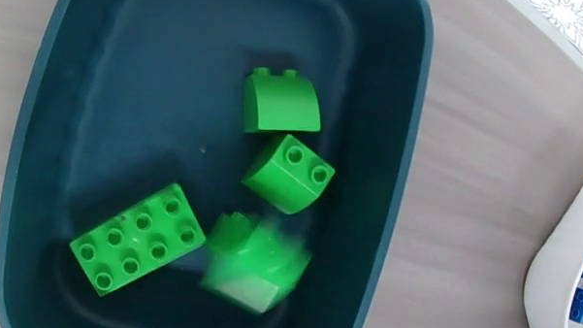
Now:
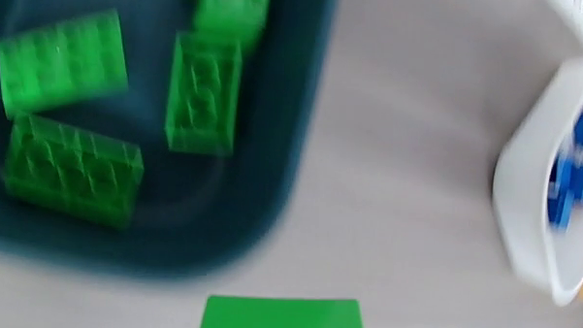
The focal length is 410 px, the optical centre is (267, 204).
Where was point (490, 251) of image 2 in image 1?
out of view
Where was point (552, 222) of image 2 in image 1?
[574, 318]
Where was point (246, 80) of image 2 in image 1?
[311, 232]
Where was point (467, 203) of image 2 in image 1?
[499, 306]
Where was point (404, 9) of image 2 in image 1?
[460, 132]
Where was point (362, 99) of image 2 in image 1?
[414, 232]
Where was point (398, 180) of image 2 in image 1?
[439, 298]
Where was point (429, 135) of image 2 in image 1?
[471, 254]
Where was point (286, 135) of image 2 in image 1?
[348, 313]
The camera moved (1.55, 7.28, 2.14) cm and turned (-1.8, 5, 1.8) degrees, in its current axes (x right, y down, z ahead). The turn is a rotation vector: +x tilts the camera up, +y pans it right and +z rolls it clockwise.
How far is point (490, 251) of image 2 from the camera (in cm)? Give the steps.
In image 1: out of view, so can't triangulate
Depth ≈ 31.8 cm
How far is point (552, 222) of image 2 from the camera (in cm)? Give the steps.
In image 1: (574, 318)
Lens distortion: too large to triangulate
Depth ≈ 29.5 cm
